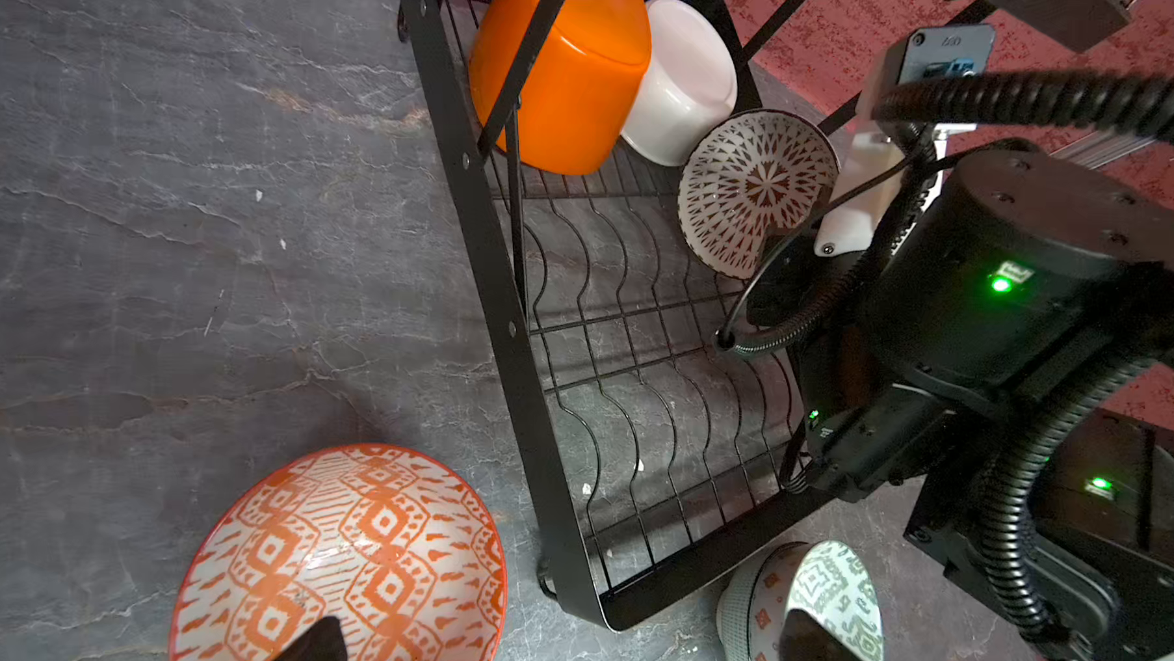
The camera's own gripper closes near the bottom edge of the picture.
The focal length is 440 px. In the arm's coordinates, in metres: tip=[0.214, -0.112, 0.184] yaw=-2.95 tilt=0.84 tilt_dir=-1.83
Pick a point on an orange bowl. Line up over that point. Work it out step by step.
Orange bowl: pixel (582, 84)
Where the gripper would land: (428, 571)
Offset right in the picture ~ 0.060 m
Offset up in the picture ~ 0.255 m
Picture right, in the arm's axes = (cos(yaw), sin(yaw)) = (cos(-2.95), sin(-2.95)) = (-0.982, -0.190)
Picture up, in the arm's axes = (-sin(yaw), cos(yaw)) = (0.190, -0.982)
Move = offset right * picture right + offset up * picture up = 0.060 * (-0.982, -0.190) + 0.255 * (0.190, -0.982) = (-0.010, -0.262) m
Goal = tip + move = (0.214, -0.112) + (-0.010, -0.262) = (0.204, -0.374) m
Distance to move = sqrt((-0.010)**2 + (-0.262)**2) = 0.262 m
Lined up before the move (within 0.02 m)? 0.262 >= 0.02, so no
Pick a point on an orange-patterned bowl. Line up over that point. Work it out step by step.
Orange-patterned bowl: pixel (361, 537)
Where the gripper would land: (428, 571)
Offset right in the picture ~ -0.032 m
Offset up in the picture ~ 0.015 m
Picture right, in the arm's axes = (cos(yaw), sin(yaw)) = (cos(-2.95), sin(-2.95)) = (-0.982, -0.190)
Picture up, in the arm's axes = (-sin(yaw), cos(yaw)) = (0.190, -0.982)
Move = offset right * picture right + offset up * picture up = -0.032 * (-0.982, -0.190) + 0.015 * (0.190, -0.982) = (0.034, -0.009) m
Goal = tip + move = (0.214, -0.112) + (0.034, -0.009) = (0.248, -0.121) m
Distance to move = sqrt(0.034**2 + (-0.009)**2) = 0.035 m
Lined up before the move (within 0.02 m)? 0.035 >= 0.02, so no
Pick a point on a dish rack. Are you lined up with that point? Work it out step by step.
Dish rack: pixel (652, 423)
Where the gripper would land: (428, 571)
Offset right in the picture ~ 0.168 m
Offset up in the picture ~ 0.089 m
Picture right, in the arm's axes = (cos(yaw), sin(yaw)) = (cos(-2.95), sin(-2.95)) = (-0.982, -0.190)
Picture up, in the arm's axes = (-sin(yaw), cos(yaw)) = (0.190, -0.982)
Move = offset right * picture right + offset up * picture up = 0.168 * (-0.982, -0.190) + 0.089 * (0.190, -0.982) = (-0.148, -0.119) m
Goal = tip + move = (0.214, -0.112) + (-0.148, -0.119) = (0.066, -0.231) m
Distance to move = sqrt((-0.148)**2 + (-0.119)**2) = 0.190 m
Lined up (within 0.02 m)? 0.190 >= 0.02, so no
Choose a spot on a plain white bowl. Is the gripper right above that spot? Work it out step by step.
Plain white bowl: pixel (686, 95)
Where the gripper would land: (428, 571)
Offset right in the picture ~ 0.153 m
Offset up in the picture ~ 0.301 m
Picture right, in the arm's axes = (cos(yaw), sin(yaw)) = (cos(-2.95), sin(-2.95)) = (-0.982, -0.190)
Picture up, in the arm's axes = (-sin(yaw), cos(yaw)) = (0.190, -0.982)
Move = offset right * picture right + offset up * picture up = 0.153 * (-0.982, -0.190) + 0.301 * (0.190, -0.982) = (-0.093, -0.325) m
Goal = tip + move = (0.214, -0.112) + (-0.093, -0.325) = (0.121, -0.437) m
Distance to move = sqrt((-0.093)**2 + (-0.325)**2) = 0.338 m
Lined up (within 0.02 m)? 0.338 >= 0.02, so no
